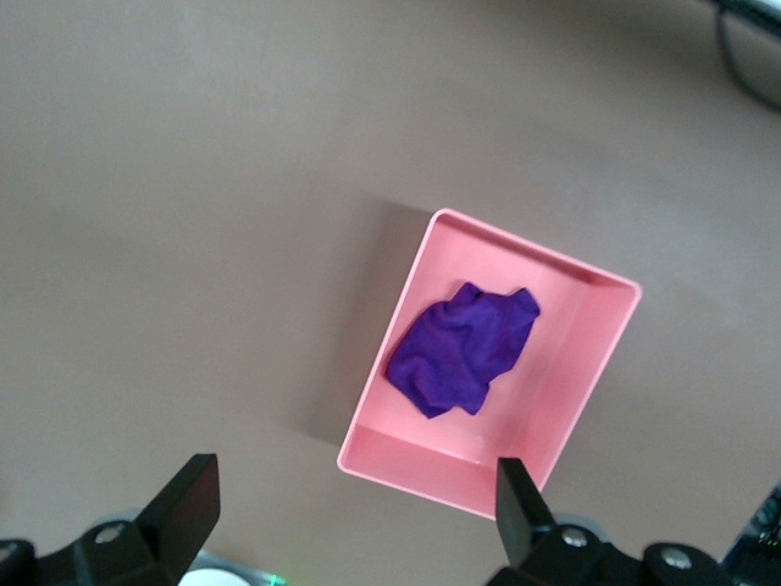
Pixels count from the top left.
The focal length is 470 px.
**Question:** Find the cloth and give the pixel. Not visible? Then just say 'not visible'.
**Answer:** (464,348)

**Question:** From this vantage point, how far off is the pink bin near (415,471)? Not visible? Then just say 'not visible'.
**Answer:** 58.5 cm

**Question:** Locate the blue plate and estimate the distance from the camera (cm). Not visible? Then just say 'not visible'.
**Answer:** not visible

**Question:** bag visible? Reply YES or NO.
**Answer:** NO

